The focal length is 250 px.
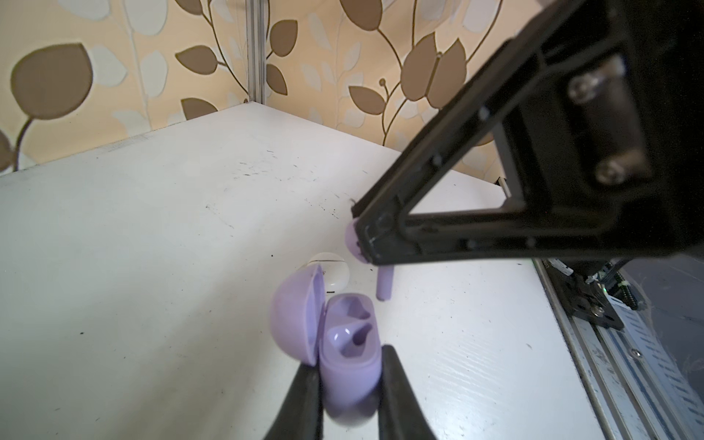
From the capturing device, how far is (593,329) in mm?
312

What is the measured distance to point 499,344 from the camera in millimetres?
270

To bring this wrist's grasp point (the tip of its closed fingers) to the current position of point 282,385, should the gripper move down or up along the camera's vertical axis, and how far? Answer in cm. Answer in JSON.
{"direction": "down", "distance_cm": 7.5}

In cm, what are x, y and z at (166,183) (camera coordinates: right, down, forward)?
(-26.7, -4.8, 35.4)

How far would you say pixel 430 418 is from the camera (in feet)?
0.666

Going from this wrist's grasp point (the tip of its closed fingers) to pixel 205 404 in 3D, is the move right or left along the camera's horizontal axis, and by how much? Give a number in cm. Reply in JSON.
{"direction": "left", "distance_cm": 10.6}

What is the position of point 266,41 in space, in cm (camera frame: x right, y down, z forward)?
(-23.5, -45.6, 67.6)

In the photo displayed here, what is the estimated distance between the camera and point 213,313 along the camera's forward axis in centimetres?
23.0

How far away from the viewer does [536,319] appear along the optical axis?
308 millimetres

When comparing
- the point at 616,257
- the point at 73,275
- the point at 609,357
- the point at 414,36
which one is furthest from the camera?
the point at 414,36

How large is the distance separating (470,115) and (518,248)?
0.038 meters

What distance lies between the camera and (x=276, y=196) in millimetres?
385

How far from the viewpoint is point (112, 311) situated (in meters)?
0.214

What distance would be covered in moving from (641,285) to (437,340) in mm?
395

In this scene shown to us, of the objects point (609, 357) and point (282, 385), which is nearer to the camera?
point (282, 385)

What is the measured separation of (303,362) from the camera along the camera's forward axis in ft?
0.260

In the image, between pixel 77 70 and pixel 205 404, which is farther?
pixel 77 70

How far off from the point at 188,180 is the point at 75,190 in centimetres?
12.1

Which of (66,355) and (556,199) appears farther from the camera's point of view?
(66,355)

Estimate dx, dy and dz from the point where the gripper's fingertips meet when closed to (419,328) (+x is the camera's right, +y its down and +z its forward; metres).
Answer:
(0.073, 0.059, 0.169)

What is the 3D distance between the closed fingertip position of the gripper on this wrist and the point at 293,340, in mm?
28

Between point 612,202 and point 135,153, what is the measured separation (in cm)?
53.8

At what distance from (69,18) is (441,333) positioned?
0.619 metres

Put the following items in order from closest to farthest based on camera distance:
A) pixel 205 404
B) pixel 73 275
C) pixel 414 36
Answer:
1. pixel 205 404
2. pixel 73 275
3. pixel 414 36

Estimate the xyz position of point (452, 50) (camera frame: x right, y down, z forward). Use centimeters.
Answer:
(23.2, -36.3, 56.5)

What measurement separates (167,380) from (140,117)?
481mm

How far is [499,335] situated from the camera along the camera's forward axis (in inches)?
10.96
